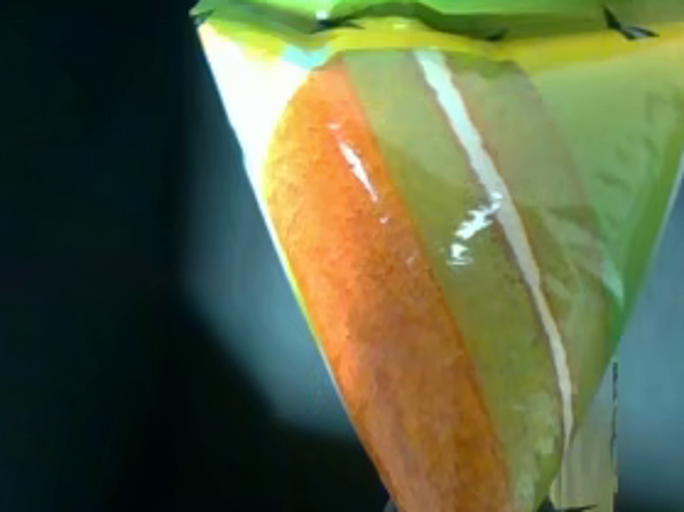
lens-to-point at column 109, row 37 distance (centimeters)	15.2
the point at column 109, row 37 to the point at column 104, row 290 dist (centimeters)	5.1
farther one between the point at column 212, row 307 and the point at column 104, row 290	point at column 212, row 307
